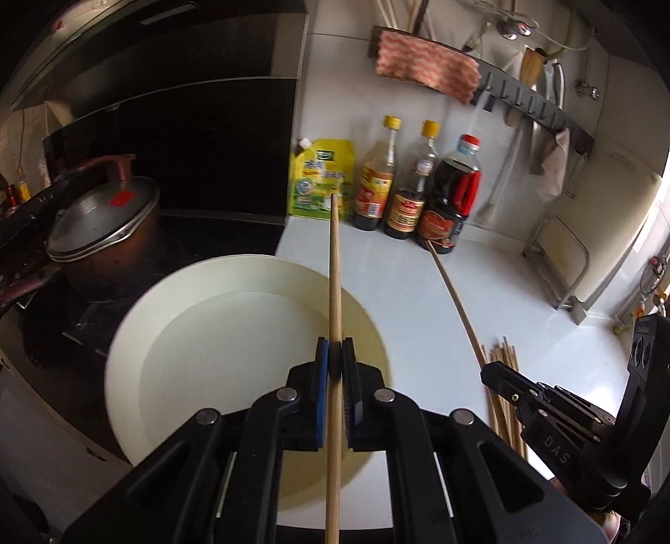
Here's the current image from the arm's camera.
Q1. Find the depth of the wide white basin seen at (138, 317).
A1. Roughly 9.0 in.

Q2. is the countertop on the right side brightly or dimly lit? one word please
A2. brightly

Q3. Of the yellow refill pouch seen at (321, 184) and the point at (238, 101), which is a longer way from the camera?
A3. The yellow refill pouch seen at (321, 184).

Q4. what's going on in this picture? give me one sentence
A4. a black gripper holds a wooden stick upright in a kitchen, with a big pale basin, some bottles and a pouch on a white counter, and another gripper holding a stick on the right.

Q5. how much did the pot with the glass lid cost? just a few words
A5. can't tell from the photo

